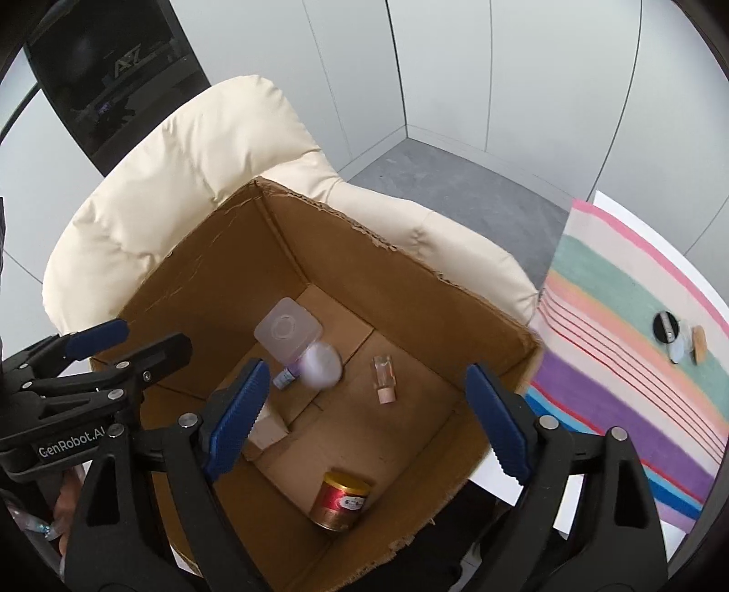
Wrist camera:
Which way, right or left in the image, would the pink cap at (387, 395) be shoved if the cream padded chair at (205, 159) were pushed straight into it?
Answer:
Right.
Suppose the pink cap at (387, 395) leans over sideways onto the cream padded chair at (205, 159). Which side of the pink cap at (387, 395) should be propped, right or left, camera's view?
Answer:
Left.
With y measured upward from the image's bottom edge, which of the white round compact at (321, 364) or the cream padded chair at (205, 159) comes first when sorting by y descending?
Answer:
The cream padded chair.
